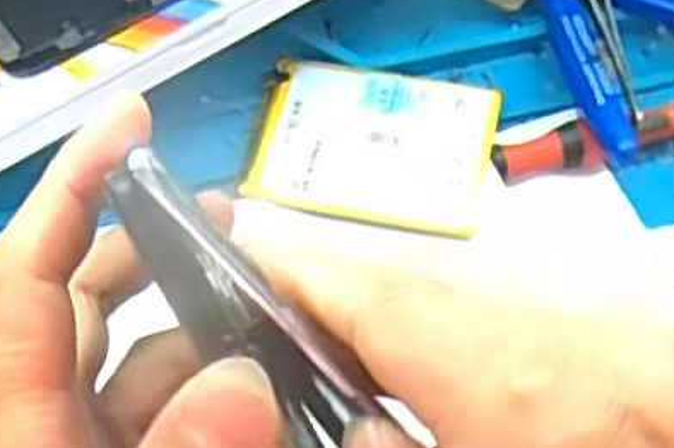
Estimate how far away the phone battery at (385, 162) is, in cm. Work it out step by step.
Edges: (258, 129), (492, 170)
Physical span ≈ 8.3 cm
Span in pixels = √((492 - 258)² + (170 - 129)²) = 238 px
Focal length ≈ 1070 px
Depth = focal length · physical span / span in pixels = 1070 · 8.3 / 238 = 37.3 cm
